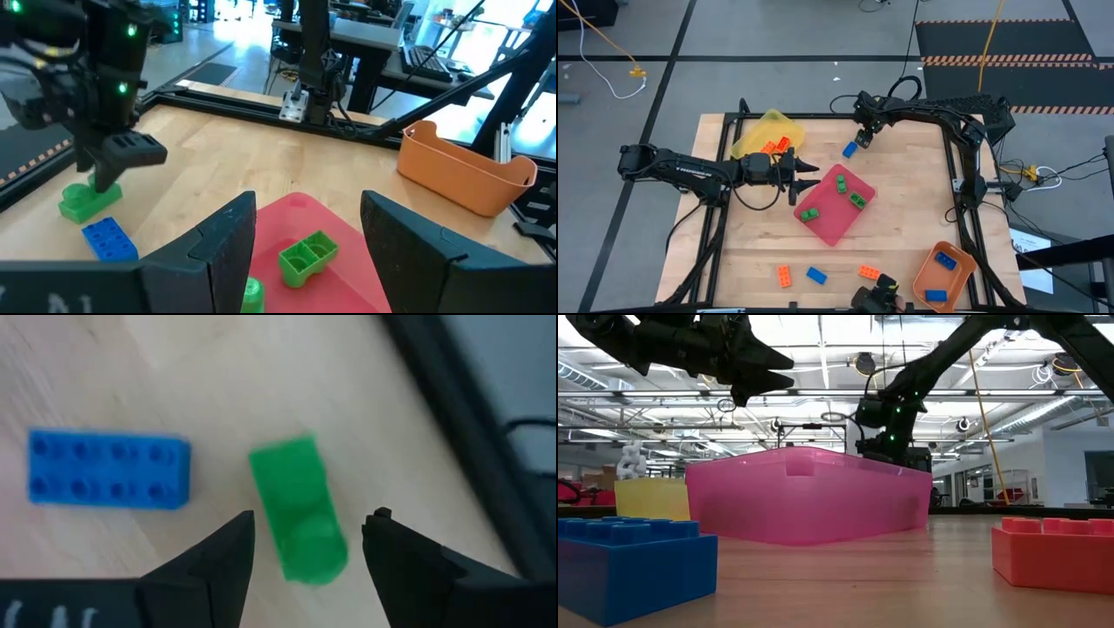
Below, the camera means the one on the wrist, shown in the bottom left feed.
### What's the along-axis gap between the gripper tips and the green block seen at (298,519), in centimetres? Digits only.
2.2

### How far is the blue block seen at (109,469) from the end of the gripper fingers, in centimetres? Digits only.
8.6

